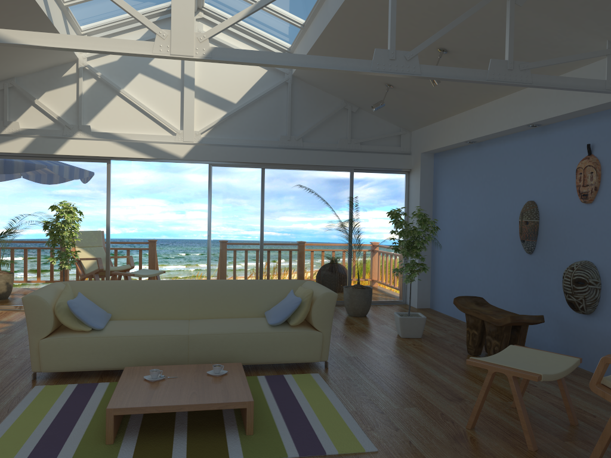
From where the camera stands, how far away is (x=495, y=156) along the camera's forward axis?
5.96 m

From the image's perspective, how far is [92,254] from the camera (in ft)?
22.9

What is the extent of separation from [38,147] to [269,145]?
9.73ft

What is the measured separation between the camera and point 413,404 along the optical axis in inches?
143

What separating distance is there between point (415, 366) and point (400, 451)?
68.1 inches

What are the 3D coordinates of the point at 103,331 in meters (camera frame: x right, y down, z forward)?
(-1.56, 0.79, 4.09)

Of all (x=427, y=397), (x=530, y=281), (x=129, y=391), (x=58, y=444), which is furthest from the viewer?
(x=530, y=281)

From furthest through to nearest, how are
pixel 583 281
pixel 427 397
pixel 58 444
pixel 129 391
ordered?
pixel 583 281
pixel 427 397
pixel 129 391
pixel 58 444

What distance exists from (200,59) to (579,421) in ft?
10.8

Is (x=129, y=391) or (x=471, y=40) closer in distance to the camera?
(x=129, y=391)

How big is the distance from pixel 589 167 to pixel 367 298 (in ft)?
10.2

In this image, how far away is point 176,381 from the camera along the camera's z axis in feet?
11.0

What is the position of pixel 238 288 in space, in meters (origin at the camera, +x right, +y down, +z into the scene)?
(-0.62, 0.55, 4.93)

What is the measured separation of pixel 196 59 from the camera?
129 inches

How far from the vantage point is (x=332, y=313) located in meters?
4.42

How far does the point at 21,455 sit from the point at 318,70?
2.79m

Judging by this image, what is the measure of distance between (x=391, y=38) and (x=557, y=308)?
9.88 feet

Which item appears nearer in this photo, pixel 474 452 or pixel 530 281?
pixel 474 452

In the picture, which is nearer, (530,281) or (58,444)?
(58,444)

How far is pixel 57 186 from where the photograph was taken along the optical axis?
22.6 ft

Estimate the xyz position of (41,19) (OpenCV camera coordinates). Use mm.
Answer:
(-2688, -2135, 5386)

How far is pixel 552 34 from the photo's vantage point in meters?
4.09

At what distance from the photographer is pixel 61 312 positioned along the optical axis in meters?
4.02
